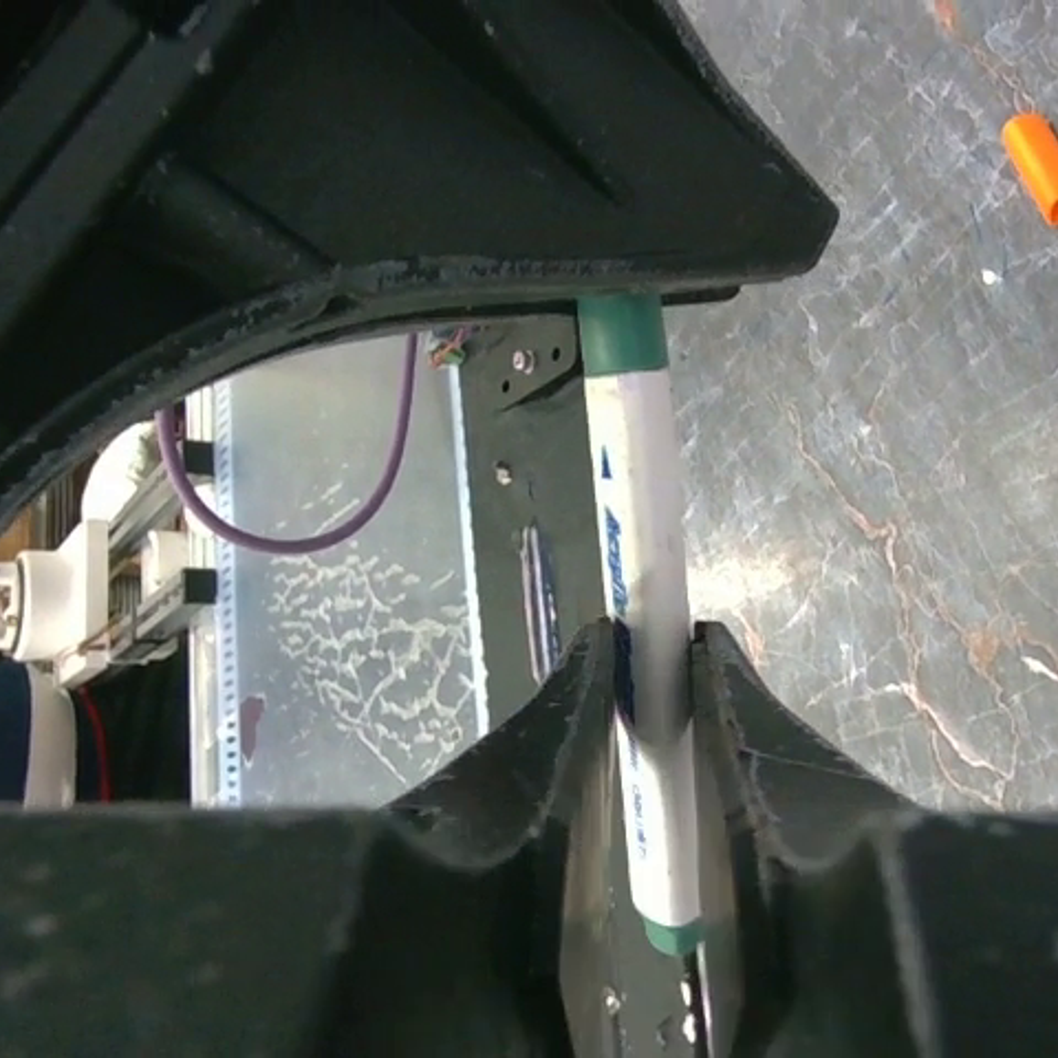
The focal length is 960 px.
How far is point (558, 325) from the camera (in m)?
0.41
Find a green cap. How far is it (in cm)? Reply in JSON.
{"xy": [624, 336], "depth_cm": 13.1}
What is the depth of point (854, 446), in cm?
30.5
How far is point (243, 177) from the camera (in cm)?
9.6
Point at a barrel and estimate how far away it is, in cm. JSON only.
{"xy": [640, 508], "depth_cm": 13.6}
